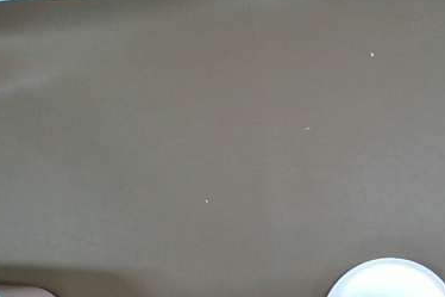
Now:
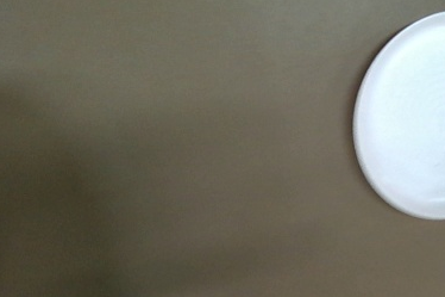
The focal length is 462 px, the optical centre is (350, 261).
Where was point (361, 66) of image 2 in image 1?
[331, 284]
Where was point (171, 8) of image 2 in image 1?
[221, 242]
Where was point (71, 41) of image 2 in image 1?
[163, 254]
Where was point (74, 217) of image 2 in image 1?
out of view
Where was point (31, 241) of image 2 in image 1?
out of view
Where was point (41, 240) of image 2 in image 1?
out of view
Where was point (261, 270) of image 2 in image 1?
out of view
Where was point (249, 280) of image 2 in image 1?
out of view
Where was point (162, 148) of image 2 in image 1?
out of view
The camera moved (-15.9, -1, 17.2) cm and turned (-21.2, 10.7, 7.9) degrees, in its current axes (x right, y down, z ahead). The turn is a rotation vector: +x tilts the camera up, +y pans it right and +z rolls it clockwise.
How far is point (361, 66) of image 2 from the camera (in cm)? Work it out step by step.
Match in image 1: (331, 284)
Lens distortion: small
Corrected for the turn = (331, 284) rotated by (21.2, -10.7, -7.9) degrees = (230, 115)
Parallax in x = 230 − 361 = -131 px
Pixels from centre = 230 − 350 = -120 px
Depth = (focal length × move right − pixels from centre × move ahead) / parallax = (462 × (-15.9) − (-120) × 17.2) / (-131) = (-7345.8 − (-2064)) / (-131) = -5281.8 / (-131) = 40.3 cm
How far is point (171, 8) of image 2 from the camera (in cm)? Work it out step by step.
Match in image 1: (221, 242)
Lens distortion: small
Corrected for the turn = (221, 242) rotated by (21.2, -10.7, -7.9) degrees = (90, 79)
Parallax in x = 90 − 171 = -81 px
Pixels from centre = 90 − 350 = -260 px
Depth = (focal length × move right − pixels from centre × move ahead) / parallax = (462 × (-15.9) − (-260) × 17.2) / (-81) = (-7345.8 − (-4472)) / (-81) = -2873.8 / (-81) = 35.5 cm
